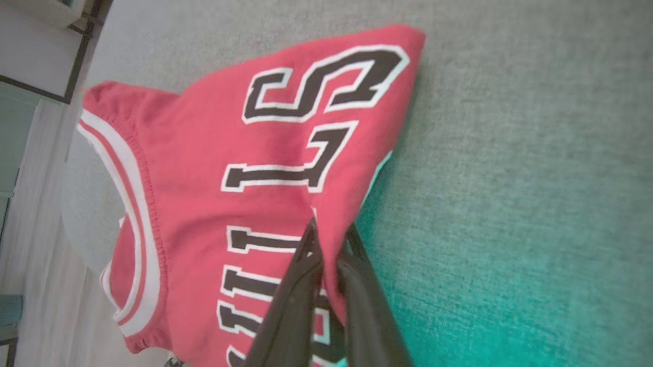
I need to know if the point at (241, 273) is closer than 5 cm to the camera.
no
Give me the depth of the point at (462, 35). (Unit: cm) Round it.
approx. 9 cm
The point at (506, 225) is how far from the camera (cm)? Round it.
approx. 8 cm
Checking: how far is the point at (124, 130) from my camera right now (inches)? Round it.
approx. 6 in
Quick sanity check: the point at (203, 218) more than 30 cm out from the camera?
no
